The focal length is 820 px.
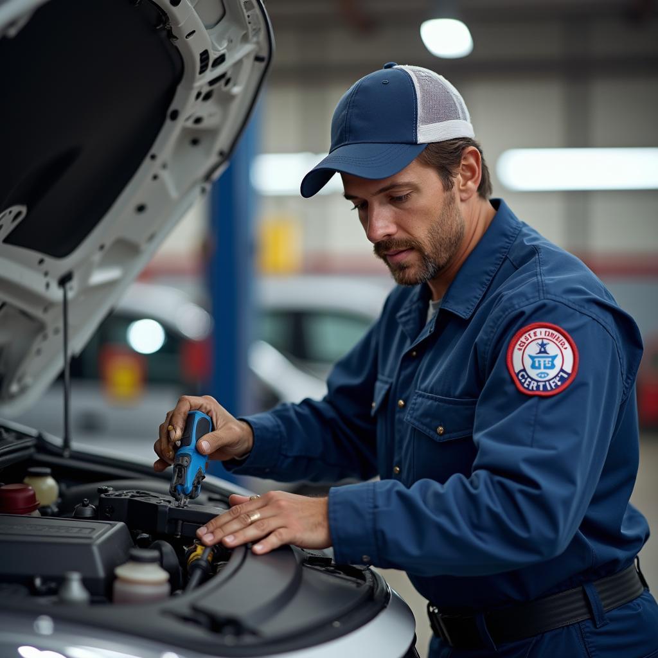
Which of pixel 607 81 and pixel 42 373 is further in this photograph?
pixel 607 81

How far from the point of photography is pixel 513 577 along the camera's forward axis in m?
1.38

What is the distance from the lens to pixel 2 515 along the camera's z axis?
1446 millimetres

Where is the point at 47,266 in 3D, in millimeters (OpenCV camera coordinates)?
(-659, -146, 1922)

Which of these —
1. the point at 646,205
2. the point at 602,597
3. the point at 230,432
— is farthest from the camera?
the point at 646,205

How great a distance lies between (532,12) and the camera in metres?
9.52

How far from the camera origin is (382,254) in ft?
5.08

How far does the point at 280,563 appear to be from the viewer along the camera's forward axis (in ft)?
4.30

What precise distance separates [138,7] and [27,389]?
1.18 meters

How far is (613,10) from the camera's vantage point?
30.8 feet

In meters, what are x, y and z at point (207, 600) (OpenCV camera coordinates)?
(-0.17, 0.38, 1.14)

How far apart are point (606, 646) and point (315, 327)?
173 inches

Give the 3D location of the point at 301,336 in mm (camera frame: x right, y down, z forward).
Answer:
(-196, 52, 5773)

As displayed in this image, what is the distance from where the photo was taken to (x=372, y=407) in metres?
1.84

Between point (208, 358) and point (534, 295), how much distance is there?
301 cm

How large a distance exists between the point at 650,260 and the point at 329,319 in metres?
5.09

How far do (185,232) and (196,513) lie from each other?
8937 mm

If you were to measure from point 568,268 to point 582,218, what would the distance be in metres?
8.67

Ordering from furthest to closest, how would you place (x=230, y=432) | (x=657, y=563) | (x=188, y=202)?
(x=657, y=563) → (x=188, y=202) → (x=230, y=432)

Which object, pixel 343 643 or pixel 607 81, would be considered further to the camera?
pixel 607 81

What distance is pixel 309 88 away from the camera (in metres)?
10.2

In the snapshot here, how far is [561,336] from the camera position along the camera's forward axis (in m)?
1.26

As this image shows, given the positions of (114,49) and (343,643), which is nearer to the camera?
(343,643)
